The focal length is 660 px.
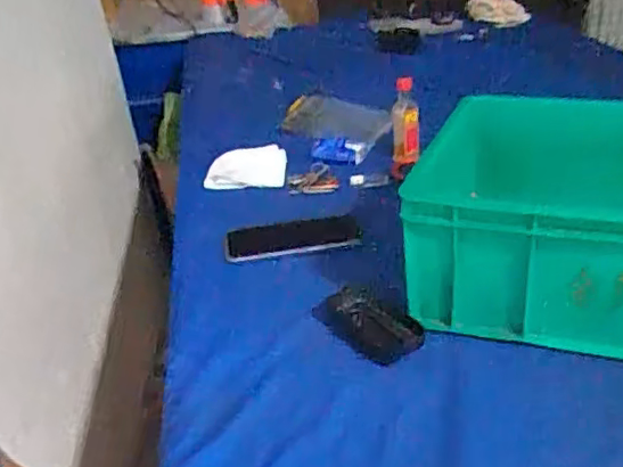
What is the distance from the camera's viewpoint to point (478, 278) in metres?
0.588

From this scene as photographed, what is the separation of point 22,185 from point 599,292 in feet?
3.044

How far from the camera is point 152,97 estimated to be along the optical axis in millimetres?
1808

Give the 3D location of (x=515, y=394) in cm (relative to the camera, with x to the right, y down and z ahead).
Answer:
(18.6, 14.6, 57.0)

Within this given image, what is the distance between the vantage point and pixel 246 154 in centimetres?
99.5

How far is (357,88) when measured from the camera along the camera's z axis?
1.178 meters

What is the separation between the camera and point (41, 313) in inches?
45.70

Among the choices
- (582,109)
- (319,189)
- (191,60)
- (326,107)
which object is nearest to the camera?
(582,109)

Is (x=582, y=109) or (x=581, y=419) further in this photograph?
(x=582, y=109)

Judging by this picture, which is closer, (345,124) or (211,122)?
(345,124)

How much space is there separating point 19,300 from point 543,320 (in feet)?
3.073

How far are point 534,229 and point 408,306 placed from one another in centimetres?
15.0

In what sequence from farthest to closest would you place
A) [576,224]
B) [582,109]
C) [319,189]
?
[319,189]
[582,109]
[576,224]

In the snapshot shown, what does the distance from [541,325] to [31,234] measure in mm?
881

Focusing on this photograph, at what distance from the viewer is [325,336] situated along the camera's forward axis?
63.9 centimetres

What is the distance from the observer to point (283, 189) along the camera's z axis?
93.6 cm

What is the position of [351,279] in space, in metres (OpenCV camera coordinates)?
(0.046, 0.050, 0.704)

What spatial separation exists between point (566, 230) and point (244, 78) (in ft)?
3.425

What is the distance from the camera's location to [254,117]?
1360 mm

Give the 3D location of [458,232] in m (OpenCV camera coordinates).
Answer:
(0.131, 0.000, 0.566)

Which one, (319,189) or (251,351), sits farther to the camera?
(319,189)

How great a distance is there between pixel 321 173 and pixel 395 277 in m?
0.299

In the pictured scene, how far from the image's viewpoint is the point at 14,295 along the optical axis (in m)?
1.181
